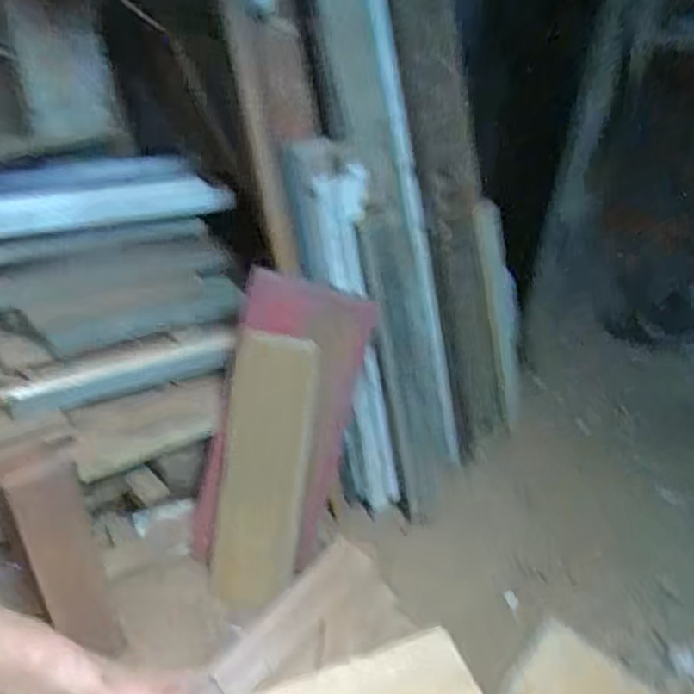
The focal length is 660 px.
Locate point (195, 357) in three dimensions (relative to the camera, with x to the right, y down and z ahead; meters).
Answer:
(-0.371, 0.026, 1.605)

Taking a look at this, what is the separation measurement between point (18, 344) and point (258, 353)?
59.2cm

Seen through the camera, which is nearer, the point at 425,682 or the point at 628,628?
the point at 425,682

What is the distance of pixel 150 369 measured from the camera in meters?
1.558

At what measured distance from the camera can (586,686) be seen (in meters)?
0.798

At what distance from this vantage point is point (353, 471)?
1713 mm

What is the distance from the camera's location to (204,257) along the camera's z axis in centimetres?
179.5

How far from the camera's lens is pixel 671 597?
1.617 meters

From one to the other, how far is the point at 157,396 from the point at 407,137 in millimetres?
846

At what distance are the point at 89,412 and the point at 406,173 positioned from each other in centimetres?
90.3

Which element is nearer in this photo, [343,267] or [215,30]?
[215,30]

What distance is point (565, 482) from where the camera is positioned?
5.924ft

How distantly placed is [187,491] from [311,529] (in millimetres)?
340

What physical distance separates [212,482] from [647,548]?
1.143 m

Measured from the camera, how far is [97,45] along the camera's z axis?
1642 millimetres

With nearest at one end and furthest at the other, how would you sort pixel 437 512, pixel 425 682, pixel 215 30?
1. pixel 425 682
2. pixel 215 30
3. pixel 437 512

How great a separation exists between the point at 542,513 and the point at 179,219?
1248mm

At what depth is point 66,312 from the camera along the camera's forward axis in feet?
5.550

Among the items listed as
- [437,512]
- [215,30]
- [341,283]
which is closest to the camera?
[215,30]

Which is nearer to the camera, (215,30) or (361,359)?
(215,30)

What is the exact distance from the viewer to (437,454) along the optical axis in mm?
1731

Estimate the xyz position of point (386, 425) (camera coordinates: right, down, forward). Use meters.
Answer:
(0.101, 0.203, 1.691)

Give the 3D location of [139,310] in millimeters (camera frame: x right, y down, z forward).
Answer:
(-556, -98, 1769)
